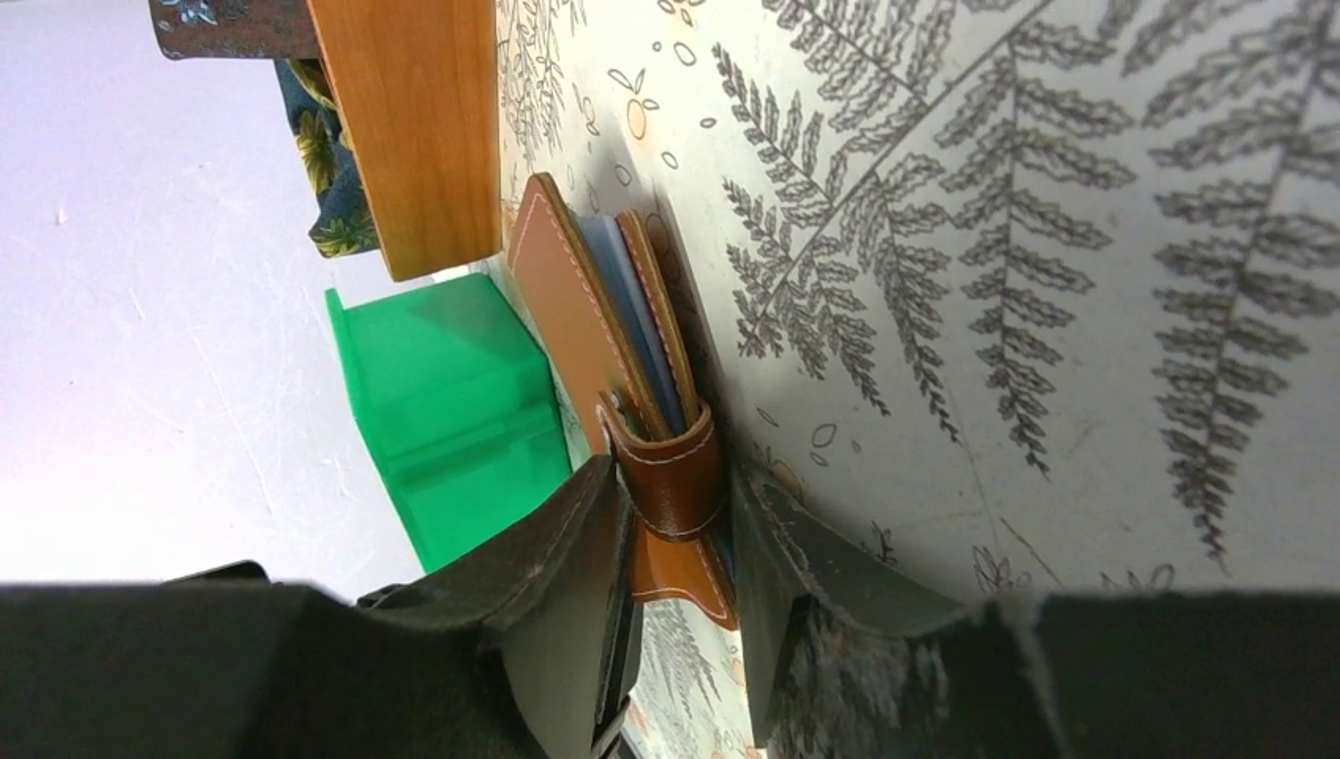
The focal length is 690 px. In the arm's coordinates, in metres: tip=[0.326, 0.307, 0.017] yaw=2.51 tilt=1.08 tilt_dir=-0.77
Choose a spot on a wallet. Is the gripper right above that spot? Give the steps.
Wallet: pixel (579, 260)
Going straight down, the gripper lands at: (672, 471)
Gap right in the picture ~ -0.034 m
Gap up in the picture ~ 0.036 m
Picture right, in the arm's axes = (cos(yaw), sin(yaw)) = (cos(2.51), sin(2.51)) = (-0.807, 0.590)
Picture up, in the arm's axes = (-sin(yaw), cos(yaw)) = (-0.590, -0.807)
Move = gap right * picture right + gap up * picture up = -0.034 * (-0.807, 0.590) + 0.036 * (-0.590, -0.807) = (0.006, -0.049) m
New position = tip + move = (0.326, 0.307) + (0.006, -0.049) = (0.332, 0.258) m
Distance to move = sqrt(0.006**2 + (-0.049)**2) = 0.049 m
Lined up (within 0.02 m)? 0.049 >= 0.02, so no
